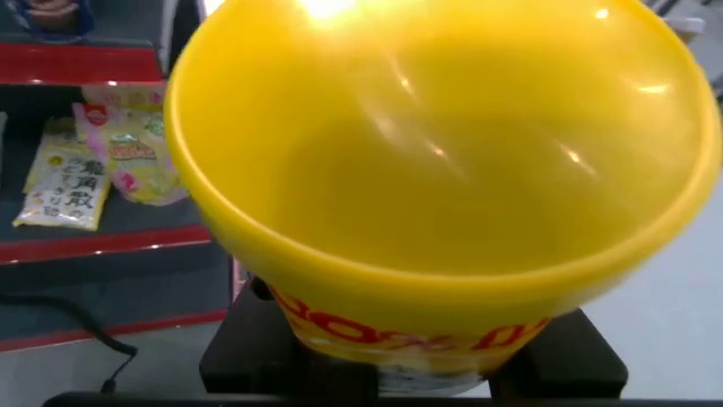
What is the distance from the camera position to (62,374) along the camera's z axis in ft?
3.251

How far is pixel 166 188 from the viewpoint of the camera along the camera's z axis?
2.387ft

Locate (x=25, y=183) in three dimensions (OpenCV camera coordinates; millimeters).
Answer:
(-652, -41, 723)

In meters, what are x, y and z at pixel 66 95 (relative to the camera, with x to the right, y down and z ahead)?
(-0.606, -0.226, 0.764)

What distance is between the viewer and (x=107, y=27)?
0.406m

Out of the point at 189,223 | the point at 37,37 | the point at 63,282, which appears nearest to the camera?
the point at 37,37

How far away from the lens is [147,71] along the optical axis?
41.7 cm

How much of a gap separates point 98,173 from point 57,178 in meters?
0.069

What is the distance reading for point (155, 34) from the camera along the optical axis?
0.419 meters

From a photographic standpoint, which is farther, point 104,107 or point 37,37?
point 104,107

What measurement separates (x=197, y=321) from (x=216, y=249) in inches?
8.55

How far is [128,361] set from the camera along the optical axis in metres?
1.040

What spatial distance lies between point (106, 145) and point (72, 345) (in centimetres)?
70.8

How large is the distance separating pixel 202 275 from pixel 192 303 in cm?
8.4

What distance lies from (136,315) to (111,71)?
33.00 inches

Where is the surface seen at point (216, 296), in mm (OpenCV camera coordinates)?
(-417, 271, 1084)

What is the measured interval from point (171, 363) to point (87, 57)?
0.952 metres

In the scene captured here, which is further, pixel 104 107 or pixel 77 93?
pixel 77 93

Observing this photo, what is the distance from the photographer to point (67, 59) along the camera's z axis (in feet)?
1.288

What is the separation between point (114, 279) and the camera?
1.049 m

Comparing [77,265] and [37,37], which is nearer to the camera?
[37,37]

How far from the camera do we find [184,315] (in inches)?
41.28

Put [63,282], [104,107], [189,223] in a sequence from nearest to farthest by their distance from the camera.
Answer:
1. [104,107]
2. [189,223]
3. [63,282]
